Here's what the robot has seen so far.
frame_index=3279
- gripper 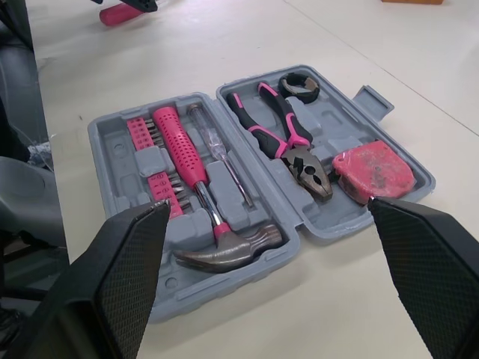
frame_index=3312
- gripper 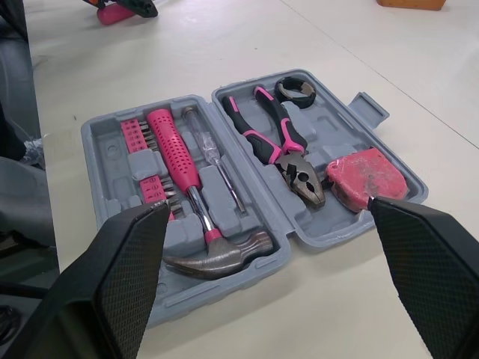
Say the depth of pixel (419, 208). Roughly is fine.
8 cm
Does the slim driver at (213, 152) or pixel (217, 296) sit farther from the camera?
the slim driver at (213, 152)
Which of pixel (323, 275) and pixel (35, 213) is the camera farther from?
pixel (35, 213)
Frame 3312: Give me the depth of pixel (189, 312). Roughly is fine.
19 cm
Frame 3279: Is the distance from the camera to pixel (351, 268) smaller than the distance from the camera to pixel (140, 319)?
no
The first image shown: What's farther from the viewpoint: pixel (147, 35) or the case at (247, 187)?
pixel (147, 35)
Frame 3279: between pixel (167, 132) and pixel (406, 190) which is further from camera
pixel (167, 132)
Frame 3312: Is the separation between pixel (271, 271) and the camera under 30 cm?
yes
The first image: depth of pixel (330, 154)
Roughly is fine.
26 cm
